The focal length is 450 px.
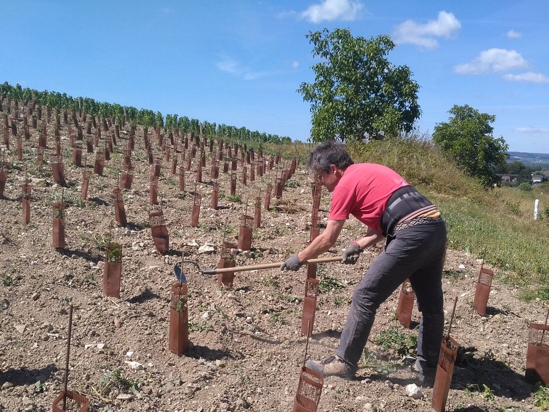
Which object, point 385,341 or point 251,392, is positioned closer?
point 251,392

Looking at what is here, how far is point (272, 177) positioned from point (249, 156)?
6.50ft

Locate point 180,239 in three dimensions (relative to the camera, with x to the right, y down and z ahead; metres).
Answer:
(-1.08, 0.38, 5.17)

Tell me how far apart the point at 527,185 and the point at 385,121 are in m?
31.9

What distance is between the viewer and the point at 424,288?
9.34ft

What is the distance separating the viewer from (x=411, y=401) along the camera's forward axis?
264 centimetres

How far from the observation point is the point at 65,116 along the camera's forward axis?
43.8ft

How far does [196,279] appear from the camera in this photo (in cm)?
414

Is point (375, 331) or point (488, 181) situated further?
point (488, 181)

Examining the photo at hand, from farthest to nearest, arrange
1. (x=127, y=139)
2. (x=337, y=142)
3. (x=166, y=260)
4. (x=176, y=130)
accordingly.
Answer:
(x=176, y=130)
(x=127, y=139)
(x=166, y=260)
(x=337, y=142)

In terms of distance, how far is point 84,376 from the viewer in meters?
2.54

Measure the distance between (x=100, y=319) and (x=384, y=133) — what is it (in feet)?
39.2

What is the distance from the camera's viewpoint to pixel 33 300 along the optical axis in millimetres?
3330

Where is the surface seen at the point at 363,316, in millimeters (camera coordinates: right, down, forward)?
(525, 648, 2641)

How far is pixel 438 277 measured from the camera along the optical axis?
2828 mm

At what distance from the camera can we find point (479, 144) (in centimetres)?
2203

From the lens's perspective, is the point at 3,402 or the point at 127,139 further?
the point at 127,139

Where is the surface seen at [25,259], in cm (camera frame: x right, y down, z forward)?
(-220, 47, 397)

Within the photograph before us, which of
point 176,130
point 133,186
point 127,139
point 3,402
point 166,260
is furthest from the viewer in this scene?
point 176,130

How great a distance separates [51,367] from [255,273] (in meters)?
2.23

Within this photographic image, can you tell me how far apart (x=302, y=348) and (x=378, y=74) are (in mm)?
12417

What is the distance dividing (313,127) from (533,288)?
1090cm

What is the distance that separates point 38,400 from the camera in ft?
7.64
